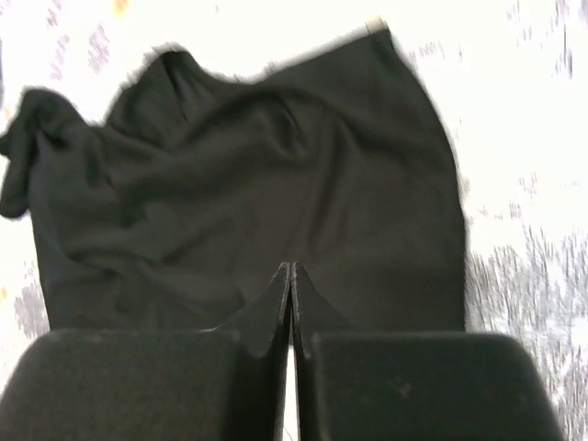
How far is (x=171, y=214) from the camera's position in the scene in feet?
1.00

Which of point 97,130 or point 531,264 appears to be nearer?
point 531,264

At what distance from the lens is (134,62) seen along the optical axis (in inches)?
13.63

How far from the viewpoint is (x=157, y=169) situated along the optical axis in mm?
307

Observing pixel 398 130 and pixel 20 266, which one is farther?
pixel 20 266

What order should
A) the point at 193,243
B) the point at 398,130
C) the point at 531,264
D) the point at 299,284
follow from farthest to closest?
the point at 193,243, the point at 398,130, the point at 531,264, the point at 299,284

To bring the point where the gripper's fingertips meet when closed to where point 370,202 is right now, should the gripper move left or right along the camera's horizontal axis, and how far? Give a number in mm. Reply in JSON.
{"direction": "right", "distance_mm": 48}

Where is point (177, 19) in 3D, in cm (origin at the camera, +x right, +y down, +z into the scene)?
(-10.0, -17.6, 30.7)

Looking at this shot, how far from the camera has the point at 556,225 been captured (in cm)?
16.9

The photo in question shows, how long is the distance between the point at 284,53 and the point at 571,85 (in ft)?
0.55

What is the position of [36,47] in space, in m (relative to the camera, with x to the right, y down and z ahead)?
(-0.335, -0.231, 0.464)

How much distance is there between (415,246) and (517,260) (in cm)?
5.1

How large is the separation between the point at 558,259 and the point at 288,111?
172 mm

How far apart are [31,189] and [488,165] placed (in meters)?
0.49

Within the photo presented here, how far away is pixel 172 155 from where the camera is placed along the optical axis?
0.30 meters

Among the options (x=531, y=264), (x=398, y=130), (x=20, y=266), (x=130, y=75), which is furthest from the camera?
(x=20, y=266)

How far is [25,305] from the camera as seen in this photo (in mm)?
546

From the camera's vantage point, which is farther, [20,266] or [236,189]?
[20,266]

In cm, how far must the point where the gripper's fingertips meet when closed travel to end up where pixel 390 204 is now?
9.1

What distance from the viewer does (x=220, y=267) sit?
0.30m

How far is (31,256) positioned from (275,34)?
490 millimetres

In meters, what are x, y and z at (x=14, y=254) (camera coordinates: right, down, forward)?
(-0.436, 0.046, 0.555)

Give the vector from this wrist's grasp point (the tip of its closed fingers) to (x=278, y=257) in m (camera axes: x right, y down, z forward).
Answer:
(-0.010, 0.005, 0.113)

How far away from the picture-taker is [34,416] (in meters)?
0.03

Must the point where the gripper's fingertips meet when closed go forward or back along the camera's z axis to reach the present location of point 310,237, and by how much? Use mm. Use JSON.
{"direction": "forward", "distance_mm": 95}

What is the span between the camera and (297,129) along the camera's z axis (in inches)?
9.25

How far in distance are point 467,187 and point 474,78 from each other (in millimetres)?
56
